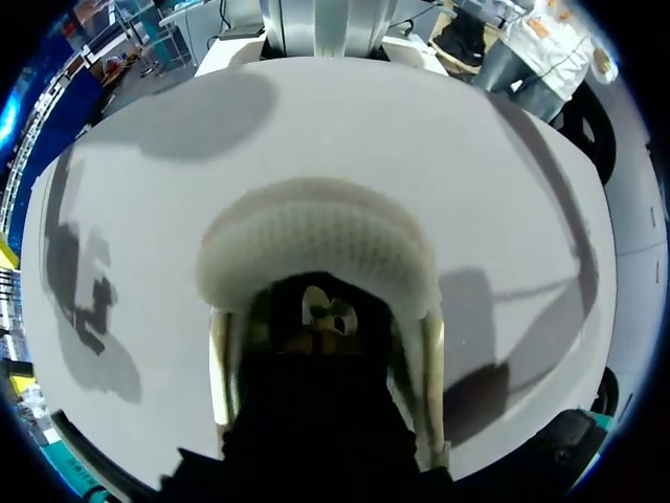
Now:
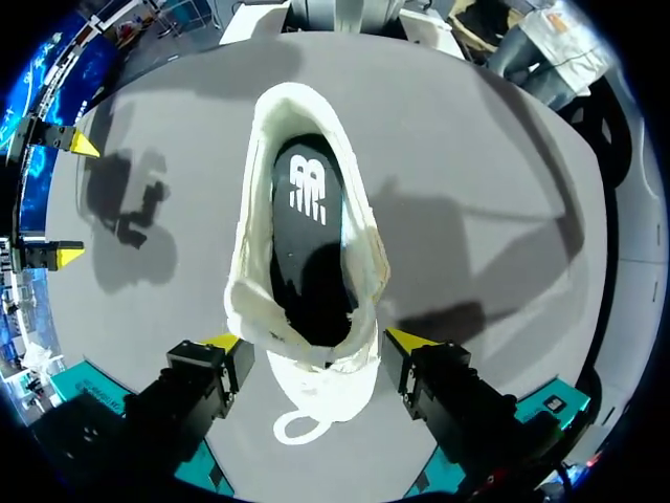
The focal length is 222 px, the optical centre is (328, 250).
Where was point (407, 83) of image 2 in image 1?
[426, 122]
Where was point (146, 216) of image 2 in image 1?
[99, 319]
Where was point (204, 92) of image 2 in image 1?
[151, 149]
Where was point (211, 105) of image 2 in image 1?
[158, 168]
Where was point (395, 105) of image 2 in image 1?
[416, 157]
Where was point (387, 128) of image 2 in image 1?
[411, 197]
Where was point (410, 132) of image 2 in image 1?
[441, 199]
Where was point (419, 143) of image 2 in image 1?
[453, 215]
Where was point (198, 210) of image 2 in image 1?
[152, 329]
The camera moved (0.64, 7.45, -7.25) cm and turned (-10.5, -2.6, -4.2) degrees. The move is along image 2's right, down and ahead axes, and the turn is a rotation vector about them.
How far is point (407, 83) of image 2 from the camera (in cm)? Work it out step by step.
Match in image 1: (426, 122)
Lens distortion: too large to triangulate
Estimated depth ≈ 21.3 cm
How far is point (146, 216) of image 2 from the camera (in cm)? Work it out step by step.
Match in image 1: (99, 319)
Lens distortion: too large to triangulate
Estimated depth ≈ 21.6 cm
